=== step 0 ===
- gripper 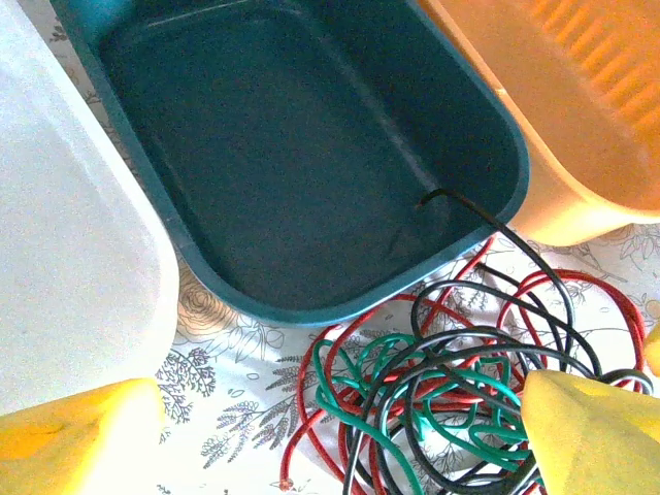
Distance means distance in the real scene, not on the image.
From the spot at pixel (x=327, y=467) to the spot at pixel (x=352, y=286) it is 0.087 m.
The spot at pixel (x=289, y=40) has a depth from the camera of 0.274 m.
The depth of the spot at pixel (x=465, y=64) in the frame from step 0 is 0.204 m.
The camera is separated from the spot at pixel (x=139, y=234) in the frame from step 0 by 0.150 m.
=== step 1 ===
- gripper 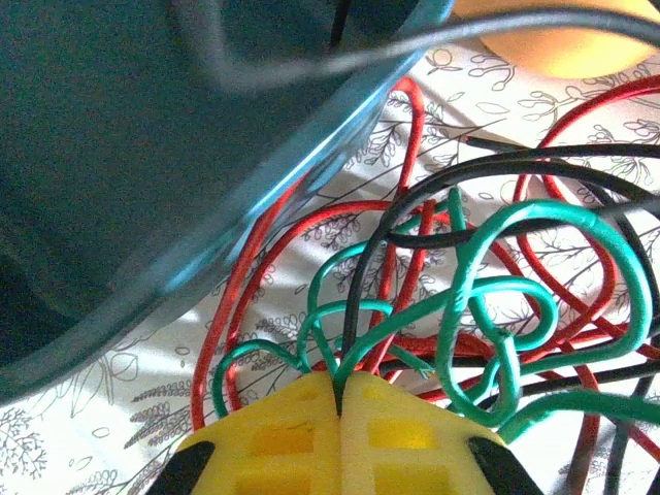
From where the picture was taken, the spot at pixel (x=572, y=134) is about 0.137 m away.
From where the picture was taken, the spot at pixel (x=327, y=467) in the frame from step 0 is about 0.182 m away.
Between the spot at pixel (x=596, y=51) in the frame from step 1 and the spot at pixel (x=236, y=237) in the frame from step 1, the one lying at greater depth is the spot at pixel (x=596, y=51) in the frame from step 1.
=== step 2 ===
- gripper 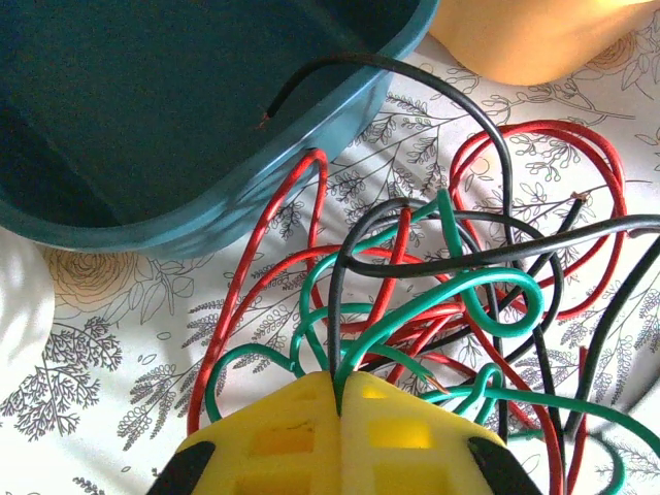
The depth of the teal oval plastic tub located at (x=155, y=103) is 0.183 m.
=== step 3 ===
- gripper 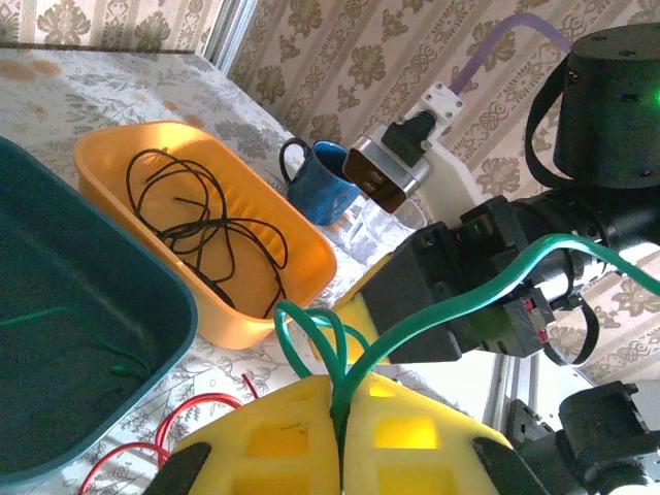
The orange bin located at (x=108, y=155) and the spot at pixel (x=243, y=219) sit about 0.143 m from each other.
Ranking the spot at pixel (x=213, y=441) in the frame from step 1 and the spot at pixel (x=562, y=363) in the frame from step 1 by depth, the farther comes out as the spot at pixel (x=562, y=363) in the frame from step 1.
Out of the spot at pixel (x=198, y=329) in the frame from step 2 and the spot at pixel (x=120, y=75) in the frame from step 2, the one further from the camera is the spot at pixel (x=120, y=75) in the frame from step 2.
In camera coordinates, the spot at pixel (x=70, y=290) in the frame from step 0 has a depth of 0.190 m.
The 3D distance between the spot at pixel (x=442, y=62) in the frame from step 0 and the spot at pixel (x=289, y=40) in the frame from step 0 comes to 0.117 m.
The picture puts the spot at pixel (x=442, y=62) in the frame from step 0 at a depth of 0.212 m.
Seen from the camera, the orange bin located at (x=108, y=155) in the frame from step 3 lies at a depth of 0.380 m.
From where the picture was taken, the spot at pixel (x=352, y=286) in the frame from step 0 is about 0.215 m away.
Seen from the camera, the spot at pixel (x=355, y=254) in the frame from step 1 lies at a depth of 0.129 m.
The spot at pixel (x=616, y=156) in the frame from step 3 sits 0.180 m from the camera.
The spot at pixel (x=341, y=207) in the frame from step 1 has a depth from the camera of 0.131 m.
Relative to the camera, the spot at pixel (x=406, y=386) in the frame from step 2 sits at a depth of 0.155 m.
